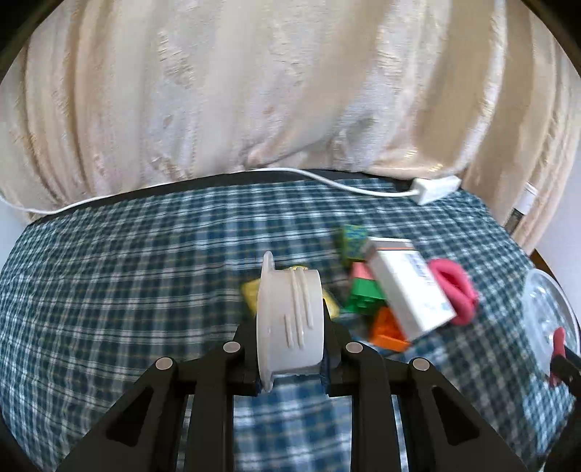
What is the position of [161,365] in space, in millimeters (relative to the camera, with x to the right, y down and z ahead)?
(-46, 42, 61)

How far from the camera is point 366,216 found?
324mm

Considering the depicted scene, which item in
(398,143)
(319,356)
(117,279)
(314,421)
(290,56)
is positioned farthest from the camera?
(398,143)

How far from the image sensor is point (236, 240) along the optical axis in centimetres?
26.8

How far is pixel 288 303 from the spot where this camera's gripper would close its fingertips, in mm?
45

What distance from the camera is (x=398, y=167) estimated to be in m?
0.382

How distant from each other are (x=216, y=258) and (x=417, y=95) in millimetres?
469

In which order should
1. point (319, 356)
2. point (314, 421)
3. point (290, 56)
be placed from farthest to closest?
1. point (290, 56)
2. point (314, 421)
3. point (319, 356)

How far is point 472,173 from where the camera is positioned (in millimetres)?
461

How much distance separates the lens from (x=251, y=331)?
9.0 centimetres

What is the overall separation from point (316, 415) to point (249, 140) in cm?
38.0

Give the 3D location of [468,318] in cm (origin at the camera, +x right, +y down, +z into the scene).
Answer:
(18.7, 7.7, 17.1)

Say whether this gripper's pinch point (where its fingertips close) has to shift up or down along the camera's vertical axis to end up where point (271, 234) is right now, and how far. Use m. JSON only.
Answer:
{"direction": "up", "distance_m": 0.049}

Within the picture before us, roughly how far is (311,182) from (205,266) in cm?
24.0

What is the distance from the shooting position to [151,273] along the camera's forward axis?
0.220m

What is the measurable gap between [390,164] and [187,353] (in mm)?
447

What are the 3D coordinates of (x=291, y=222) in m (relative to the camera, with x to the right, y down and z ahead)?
(0.000, -0.031, 0.300)

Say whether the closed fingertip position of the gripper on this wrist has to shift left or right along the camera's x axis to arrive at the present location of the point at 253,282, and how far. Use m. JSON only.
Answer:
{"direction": "left", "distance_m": 0.032}

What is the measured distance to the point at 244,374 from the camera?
0.067 metres

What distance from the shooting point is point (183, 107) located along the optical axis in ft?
0.899

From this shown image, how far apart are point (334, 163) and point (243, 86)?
8.29 inches

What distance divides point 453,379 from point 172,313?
286mm

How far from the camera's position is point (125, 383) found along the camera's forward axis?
0.420 feet

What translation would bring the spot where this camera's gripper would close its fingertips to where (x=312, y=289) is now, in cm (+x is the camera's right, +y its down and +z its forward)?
(0.9, -1.7, -3.8)

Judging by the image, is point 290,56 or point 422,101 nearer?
point 290,56

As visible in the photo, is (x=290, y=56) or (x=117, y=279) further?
(x=290, y=56)

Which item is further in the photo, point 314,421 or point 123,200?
point 123,200
